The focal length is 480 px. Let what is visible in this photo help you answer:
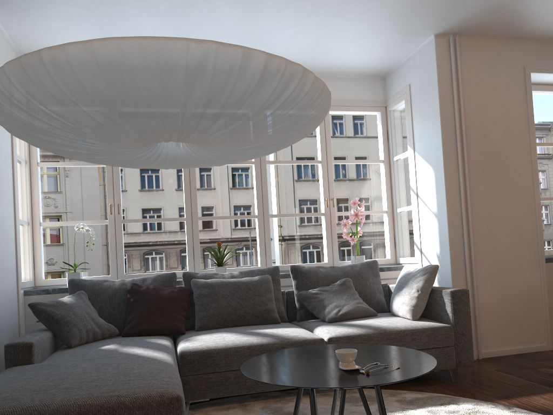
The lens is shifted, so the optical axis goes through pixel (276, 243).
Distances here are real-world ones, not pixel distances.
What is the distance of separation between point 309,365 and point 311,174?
2117 inches

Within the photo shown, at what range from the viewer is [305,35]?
13.1 feet

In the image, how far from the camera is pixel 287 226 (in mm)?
55293

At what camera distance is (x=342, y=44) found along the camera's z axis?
4.19 metres

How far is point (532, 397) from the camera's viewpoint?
2927 mm

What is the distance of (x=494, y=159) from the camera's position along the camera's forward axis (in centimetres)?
419

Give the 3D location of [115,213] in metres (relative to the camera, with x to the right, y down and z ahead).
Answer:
(-1.46, -0.27, 4.34)

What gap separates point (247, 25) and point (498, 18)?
6.70ft

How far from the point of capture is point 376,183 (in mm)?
53487

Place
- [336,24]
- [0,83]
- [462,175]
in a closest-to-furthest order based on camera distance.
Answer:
[0,83]
[336,24]
[462,175]

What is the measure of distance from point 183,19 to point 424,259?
290 cm

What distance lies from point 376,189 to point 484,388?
5168 centimetres

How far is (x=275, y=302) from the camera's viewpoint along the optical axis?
3.91 metres

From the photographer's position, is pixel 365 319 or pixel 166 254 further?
pixel 166 254

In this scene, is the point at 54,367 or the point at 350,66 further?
the point at 350,66

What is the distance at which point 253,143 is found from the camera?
83.0 inches

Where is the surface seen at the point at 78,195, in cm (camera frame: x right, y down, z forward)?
(-2410, -584, 5798)

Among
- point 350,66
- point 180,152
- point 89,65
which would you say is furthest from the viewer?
point 350,66

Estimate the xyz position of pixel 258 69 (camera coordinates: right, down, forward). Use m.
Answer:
(-0.06, -0.59, 1.62)

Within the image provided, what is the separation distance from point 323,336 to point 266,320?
0.60 meters

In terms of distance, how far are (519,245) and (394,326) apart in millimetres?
1666

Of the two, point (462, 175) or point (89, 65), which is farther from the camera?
point (462, 175)

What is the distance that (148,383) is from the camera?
209cm
